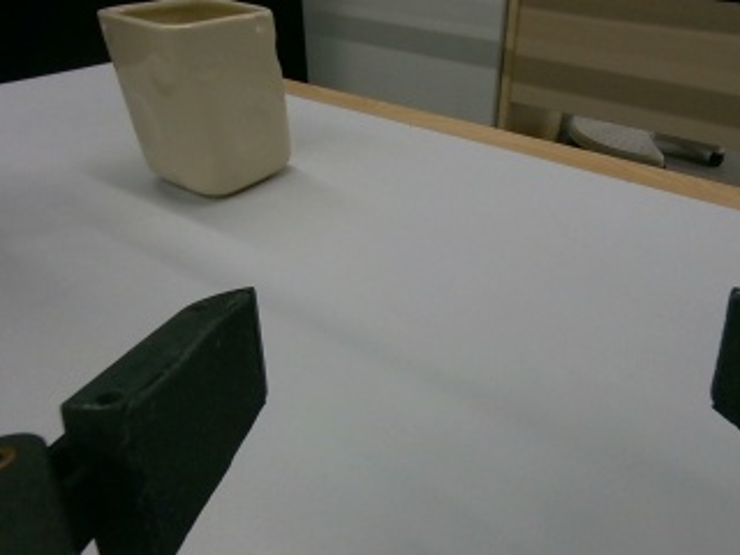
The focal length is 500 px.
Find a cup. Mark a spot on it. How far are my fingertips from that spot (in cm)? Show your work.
Where the fingertips would meet: at (482, 306), depth ≈ 11.2 cm
Cup: at (190, 47), depth ≈ 27.6 cm
Forward = object depth - fingertip depth = 27.6 - 11.2 = 16.4 cm
Right of the fingertips ≈ -14.8 cm
Down from the fingertips ≈ -13.3 cm
Straight-line distance = sqrt(forward^2 + right^2 + down^2) = sqrt(16.4^2 + (-14.8)^2 + (-13.3)^2) = 25.8 cm
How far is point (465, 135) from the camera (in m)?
0.50
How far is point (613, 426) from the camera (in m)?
0.20
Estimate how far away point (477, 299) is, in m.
0.26
